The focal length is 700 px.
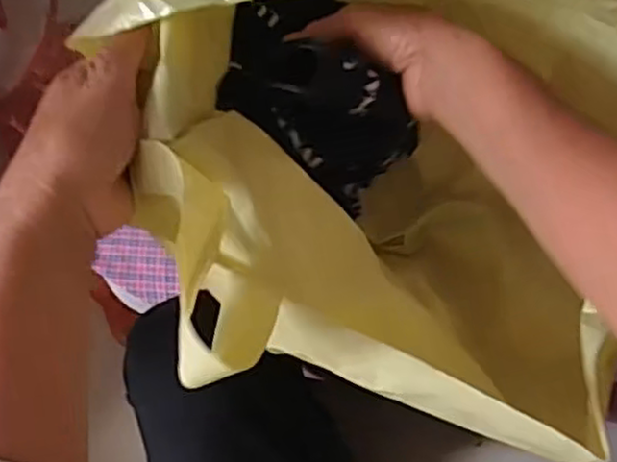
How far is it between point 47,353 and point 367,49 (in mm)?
239

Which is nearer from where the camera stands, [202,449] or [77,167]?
[77,167]

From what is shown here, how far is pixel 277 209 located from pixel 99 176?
91 mm

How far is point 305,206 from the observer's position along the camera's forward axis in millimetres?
391

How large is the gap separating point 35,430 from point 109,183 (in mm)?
116

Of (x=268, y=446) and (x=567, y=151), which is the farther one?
(x=268, y=446)

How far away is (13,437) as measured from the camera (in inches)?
12.40

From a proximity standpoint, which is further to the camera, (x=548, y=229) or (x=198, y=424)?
(x=198, y=424)

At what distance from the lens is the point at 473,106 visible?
14.63 inches

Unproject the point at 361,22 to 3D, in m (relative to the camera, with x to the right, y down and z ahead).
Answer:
(0.032, -0.123, 0.414)

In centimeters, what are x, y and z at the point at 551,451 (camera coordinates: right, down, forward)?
(12.0, 11.0, 33.1)

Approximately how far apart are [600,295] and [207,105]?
0.729 feet

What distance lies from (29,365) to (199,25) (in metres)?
0.184

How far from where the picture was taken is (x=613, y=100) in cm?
39.8

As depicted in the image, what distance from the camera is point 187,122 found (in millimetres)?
359

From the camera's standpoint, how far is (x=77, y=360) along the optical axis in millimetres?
343

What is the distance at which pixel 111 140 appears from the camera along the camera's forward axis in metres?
0.338

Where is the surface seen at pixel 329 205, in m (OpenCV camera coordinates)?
(0.013, -0.015, 0.403)

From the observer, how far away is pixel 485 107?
363 mm

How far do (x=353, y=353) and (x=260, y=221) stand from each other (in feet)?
0.274

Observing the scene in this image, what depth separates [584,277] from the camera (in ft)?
1.053
